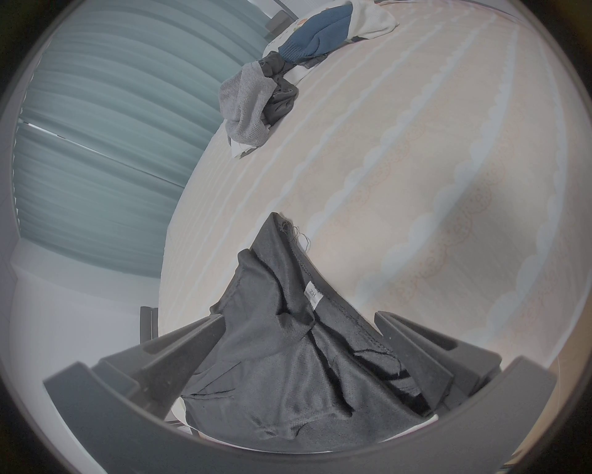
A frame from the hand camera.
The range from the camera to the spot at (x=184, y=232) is 22.7 inches.
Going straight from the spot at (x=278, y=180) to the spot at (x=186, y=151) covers 58.1 inches.
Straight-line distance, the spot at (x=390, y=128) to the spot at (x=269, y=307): 8.4 inches.
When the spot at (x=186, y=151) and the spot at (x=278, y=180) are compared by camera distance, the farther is the spot at (x=186, y=151).
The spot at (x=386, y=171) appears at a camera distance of 4.7 inches.
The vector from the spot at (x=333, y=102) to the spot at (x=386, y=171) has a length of 6.2 inches.
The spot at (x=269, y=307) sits 5.8 inches from the camera.
